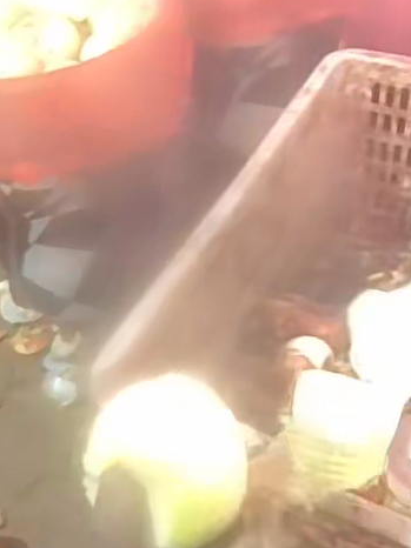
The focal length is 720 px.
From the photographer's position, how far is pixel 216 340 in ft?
2.399

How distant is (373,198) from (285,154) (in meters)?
0.244

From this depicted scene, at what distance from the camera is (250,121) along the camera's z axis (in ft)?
3.134

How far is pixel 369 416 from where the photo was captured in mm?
378

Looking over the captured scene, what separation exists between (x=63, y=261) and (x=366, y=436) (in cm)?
60.3

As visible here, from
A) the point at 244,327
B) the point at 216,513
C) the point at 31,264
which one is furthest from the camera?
the point at 31,264

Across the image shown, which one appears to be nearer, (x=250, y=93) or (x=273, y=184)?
(x=273, y=184)

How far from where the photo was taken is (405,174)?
2.916 ft

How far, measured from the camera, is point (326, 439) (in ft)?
1.236

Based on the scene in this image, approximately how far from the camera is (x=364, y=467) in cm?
37.6

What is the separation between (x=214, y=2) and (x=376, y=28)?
47.2cm

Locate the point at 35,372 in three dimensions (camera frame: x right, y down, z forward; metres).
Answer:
(-0.243, 0.141, 1.026)

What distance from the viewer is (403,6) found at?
3.965 ft

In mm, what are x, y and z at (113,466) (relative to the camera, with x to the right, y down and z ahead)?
(-44, 91, 343)

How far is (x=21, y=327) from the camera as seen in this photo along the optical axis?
1106 millimetres

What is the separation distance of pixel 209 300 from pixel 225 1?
42.8 cm

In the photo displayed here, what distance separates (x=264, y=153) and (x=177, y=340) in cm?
20.0

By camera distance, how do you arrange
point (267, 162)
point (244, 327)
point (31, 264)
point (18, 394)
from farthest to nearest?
1. point (18, 394)
2. point (31, 264)
3. point (244, 327)
4. point (267, 162)

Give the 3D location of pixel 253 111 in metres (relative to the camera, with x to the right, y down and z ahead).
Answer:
(0.064, -0.217, 0.952)

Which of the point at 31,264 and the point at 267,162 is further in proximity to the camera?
the point at 31,264

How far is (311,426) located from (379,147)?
570mm

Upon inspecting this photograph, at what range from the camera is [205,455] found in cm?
35.2

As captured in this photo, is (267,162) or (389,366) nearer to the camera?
(389,366)
